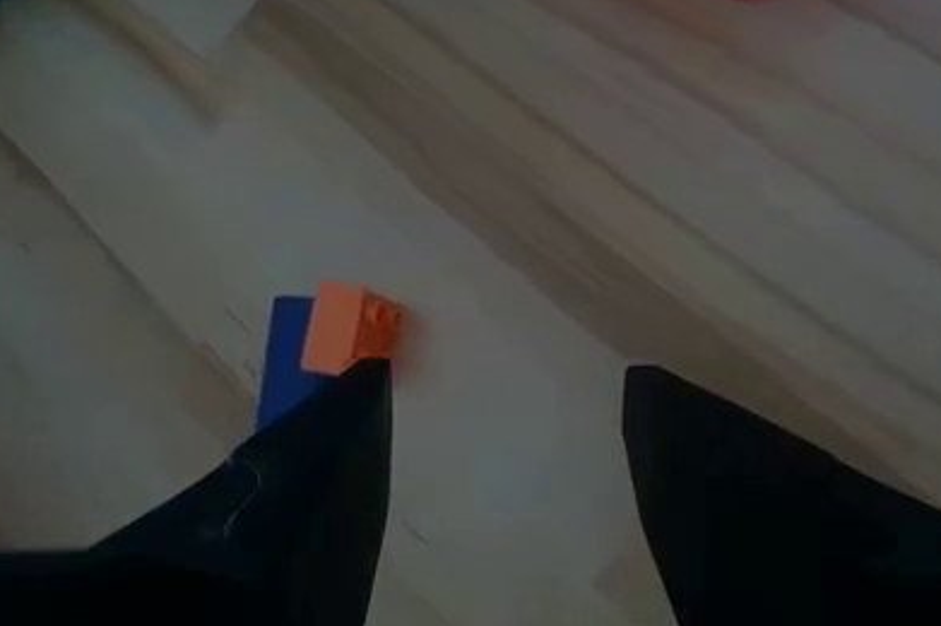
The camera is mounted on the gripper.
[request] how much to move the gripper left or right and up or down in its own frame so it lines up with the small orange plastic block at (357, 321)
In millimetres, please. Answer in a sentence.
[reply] Aligning the claw with the small orange plastic block at (357, 321) in the gripper's own frame takes 40 mm to the left and 61 mm down.
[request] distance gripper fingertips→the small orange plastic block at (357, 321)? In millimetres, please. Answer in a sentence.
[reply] The fingertips are 170 mm from the small orange plastic block at (357, 321).
